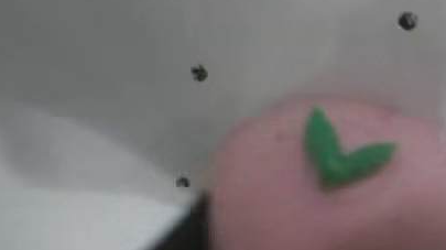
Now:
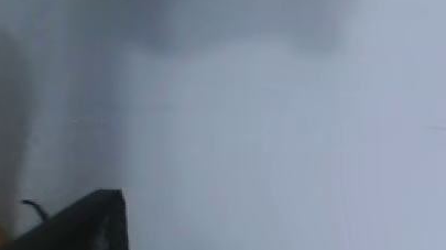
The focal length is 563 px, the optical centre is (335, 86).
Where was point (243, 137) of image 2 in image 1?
out of view
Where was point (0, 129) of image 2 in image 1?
out of view
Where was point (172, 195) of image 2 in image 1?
out of view
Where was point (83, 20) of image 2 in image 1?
out of view
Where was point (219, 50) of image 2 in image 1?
out of view
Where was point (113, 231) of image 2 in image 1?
on the gripper
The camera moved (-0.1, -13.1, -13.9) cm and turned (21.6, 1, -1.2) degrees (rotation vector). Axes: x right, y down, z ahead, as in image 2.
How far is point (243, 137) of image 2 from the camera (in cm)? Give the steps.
In image 1: out of view, so can't triangulate
Depth: about 29.7 cm
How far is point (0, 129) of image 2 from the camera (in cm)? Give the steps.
In image 1: out of view, so can't triangulate
Depth: about 29.9 cm
